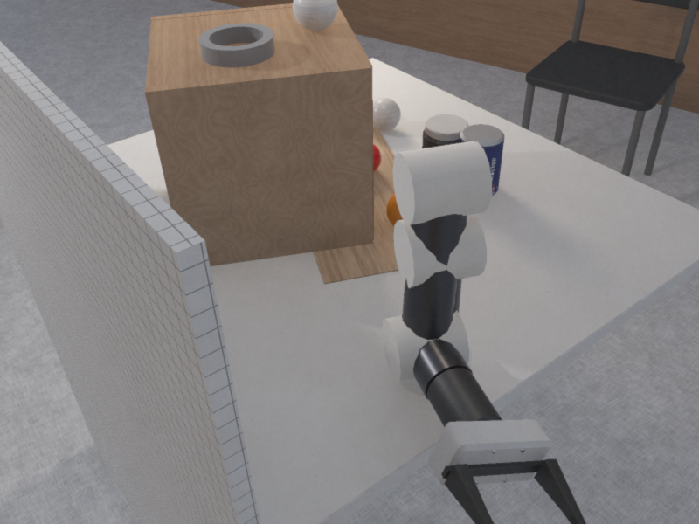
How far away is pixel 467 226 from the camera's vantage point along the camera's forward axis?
0.746m

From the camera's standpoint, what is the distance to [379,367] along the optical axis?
2.955ft

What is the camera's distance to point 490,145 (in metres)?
1.137

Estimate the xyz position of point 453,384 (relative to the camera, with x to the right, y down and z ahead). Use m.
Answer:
(0.109, 0.130, 0.731)

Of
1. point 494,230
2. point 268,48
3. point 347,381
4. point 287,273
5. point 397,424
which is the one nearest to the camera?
point 397,424

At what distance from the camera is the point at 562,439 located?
175.1 centimetres

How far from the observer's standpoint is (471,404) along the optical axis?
706 millimetres

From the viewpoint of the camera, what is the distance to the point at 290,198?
102.7 centimetres

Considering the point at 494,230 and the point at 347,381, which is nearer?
the point at 347,381

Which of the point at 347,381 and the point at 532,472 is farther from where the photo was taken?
the point at 347,381

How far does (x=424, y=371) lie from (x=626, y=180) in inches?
26.97

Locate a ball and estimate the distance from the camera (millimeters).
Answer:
(385, 114), 1357 millimeters

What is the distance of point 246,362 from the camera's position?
0.914 meters

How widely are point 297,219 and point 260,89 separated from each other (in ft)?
0.712

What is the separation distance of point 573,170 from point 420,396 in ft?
2.034

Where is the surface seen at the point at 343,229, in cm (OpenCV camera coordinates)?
(-0.9, -5.1, 108.0)

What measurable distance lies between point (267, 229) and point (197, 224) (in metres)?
0.104

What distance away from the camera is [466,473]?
25.10 inches
